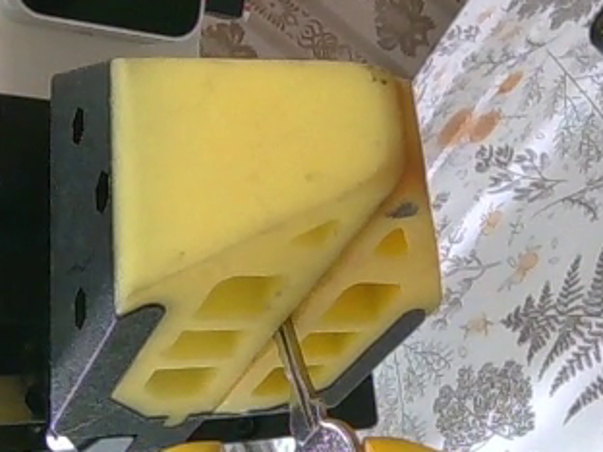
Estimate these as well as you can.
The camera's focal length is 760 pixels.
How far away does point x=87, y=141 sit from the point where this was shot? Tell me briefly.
4.2 inches or so.

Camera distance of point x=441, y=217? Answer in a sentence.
The camera is 20.7 inches from point x=441, y=217.

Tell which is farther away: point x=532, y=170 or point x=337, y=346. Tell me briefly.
Farther: point x=532, y=170

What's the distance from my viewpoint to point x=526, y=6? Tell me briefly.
23.9 inches from the camera.

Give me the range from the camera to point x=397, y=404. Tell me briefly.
Maybe 17.4 inches.

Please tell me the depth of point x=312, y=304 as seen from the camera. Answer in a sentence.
That's 4.1 inches.

